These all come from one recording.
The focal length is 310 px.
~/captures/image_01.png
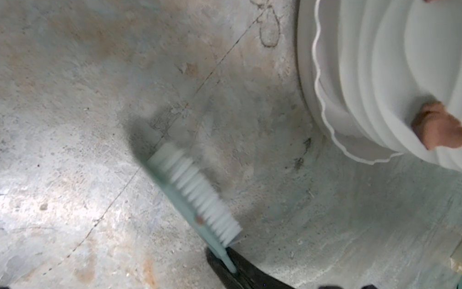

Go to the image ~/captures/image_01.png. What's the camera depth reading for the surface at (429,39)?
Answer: 0.155 meters.
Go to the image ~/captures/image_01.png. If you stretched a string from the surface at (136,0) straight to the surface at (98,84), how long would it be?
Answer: 0.042 meters.
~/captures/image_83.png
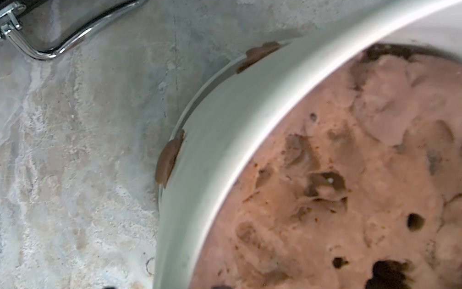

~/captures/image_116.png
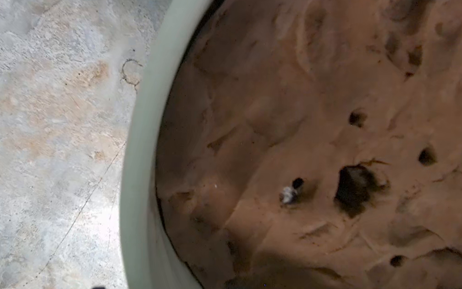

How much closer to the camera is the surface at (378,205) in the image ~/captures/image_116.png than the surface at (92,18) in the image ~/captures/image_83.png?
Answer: 0.071 meters.
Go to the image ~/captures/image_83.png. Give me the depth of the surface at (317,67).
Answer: 0.075 meters.
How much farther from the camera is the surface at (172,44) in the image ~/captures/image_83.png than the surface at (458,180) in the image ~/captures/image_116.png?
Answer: 0.084 meters.
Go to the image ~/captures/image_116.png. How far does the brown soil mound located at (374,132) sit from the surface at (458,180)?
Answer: 0.043 meters.
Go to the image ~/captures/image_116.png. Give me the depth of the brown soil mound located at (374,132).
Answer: 0.131 meters.
